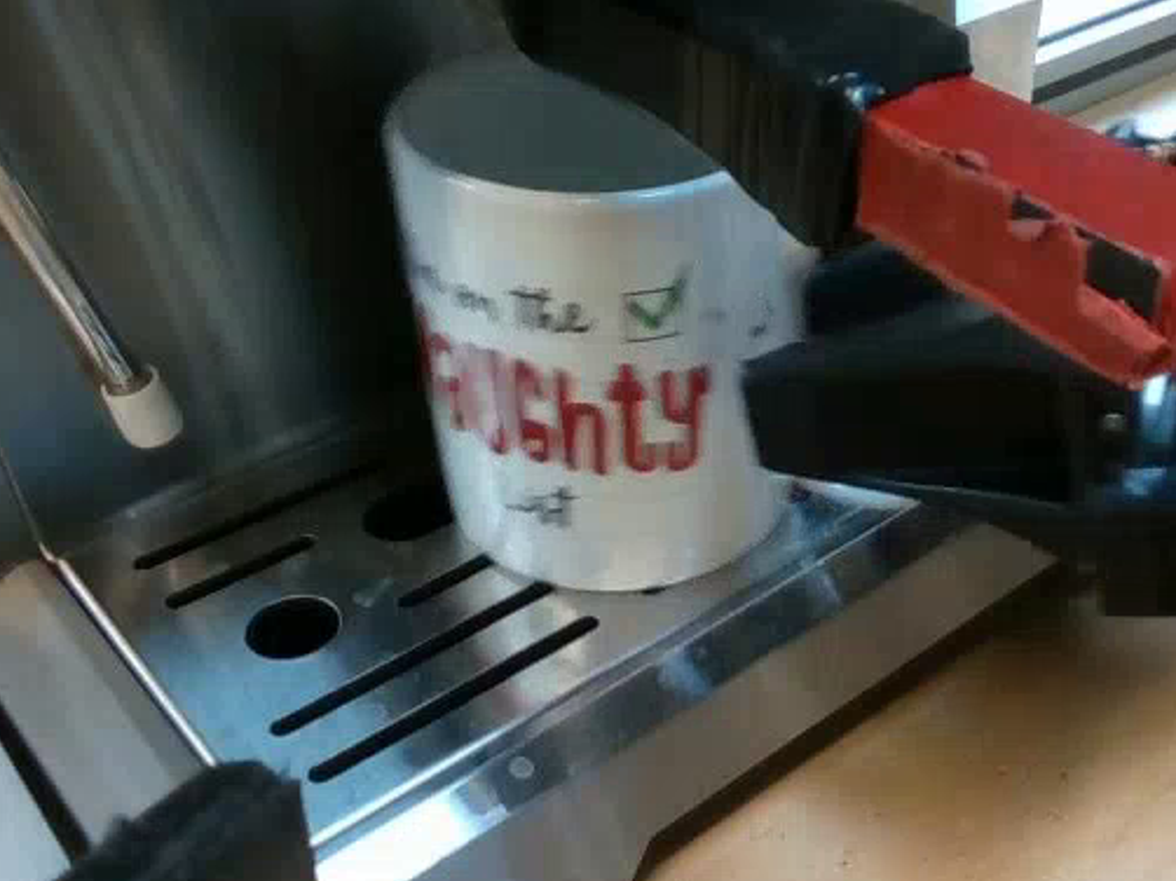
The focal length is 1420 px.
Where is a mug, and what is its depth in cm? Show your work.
Position in the image: (598, 279)
Edges: (422, 346), (796, 282)
Size in the image = √((796 - 422)² + (346 - 282)²) = 379 px
True size ≈ 7.5 cm
Depth = focal length · true size / size in the image = 1420 · 7.5 / 379 = 28.1 cm
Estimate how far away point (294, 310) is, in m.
0.330
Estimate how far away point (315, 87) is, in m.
0.308
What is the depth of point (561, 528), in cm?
30.1
